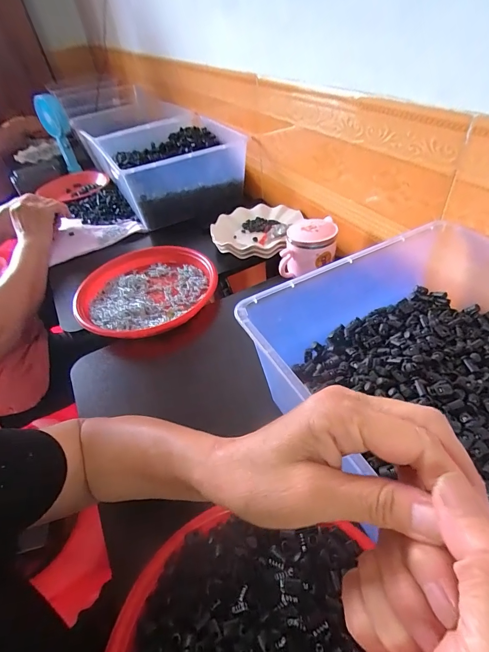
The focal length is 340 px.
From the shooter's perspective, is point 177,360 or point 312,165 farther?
point 312,165

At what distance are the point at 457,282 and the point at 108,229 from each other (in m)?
0.722

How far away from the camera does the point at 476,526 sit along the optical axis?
118 millimetres

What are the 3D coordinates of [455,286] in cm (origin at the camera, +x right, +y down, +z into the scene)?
(27.0, -5.1, 43.4)

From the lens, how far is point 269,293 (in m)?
0.355

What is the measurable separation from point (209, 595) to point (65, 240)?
76.2 centimetres

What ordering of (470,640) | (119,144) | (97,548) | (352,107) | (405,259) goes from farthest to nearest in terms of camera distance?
(119,144) > (97,548) > (352,107) > (405,259) > (470,640)

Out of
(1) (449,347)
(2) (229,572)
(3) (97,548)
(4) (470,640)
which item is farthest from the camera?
(3) (97,548)

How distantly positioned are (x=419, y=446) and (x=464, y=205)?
37.1cm

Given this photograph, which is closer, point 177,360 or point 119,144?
point 177,360

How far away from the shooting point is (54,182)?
1.005m

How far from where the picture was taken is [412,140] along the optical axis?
0.431 m

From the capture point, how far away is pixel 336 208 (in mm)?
624

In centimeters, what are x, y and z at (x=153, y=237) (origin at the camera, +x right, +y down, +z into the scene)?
(-21.1, -20.4, 78.3)

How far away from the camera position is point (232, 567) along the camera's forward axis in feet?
0.932

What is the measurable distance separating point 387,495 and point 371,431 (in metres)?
0.027

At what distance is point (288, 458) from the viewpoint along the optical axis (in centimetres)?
15.8

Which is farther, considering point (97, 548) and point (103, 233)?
point (103, 233)

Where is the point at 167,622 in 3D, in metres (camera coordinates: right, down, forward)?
(-0.059, 0.229, 0.262)

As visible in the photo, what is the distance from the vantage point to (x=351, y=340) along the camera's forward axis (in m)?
0.417

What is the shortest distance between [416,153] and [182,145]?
648 millimetres

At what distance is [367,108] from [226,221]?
35.5 cm

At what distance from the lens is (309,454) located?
0.519 feet
